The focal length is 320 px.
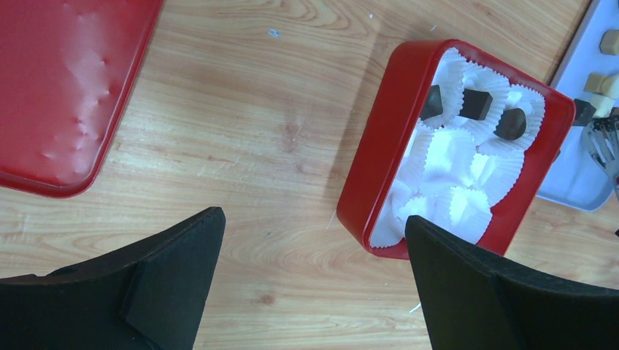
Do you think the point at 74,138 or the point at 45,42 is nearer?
the point at 45,42

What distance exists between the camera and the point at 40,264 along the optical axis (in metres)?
0.232

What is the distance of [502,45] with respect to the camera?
31.3cm

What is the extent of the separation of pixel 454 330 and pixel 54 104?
255mm

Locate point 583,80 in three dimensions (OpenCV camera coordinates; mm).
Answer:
(315, -115, 366)

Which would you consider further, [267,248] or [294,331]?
[294,331]

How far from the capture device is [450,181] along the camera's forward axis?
319 millimetres

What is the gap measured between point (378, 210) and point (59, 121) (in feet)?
0.765

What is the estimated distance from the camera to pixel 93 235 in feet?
0.782

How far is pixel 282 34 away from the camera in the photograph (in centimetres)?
23.7

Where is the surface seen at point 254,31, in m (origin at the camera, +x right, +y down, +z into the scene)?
(-0.044, -0.107, 0.230)

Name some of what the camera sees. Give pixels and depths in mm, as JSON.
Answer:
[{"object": "red lid", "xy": [67, 88], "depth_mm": 201}, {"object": "red box", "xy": [375, 146], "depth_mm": 269}]

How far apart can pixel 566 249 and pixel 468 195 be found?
297mm

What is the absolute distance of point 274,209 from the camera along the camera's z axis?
11.25 inches

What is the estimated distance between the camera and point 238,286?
300 mm

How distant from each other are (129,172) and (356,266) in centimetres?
23.8

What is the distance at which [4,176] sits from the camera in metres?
0.205

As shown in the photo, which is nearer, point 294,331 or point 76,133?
point 76,133
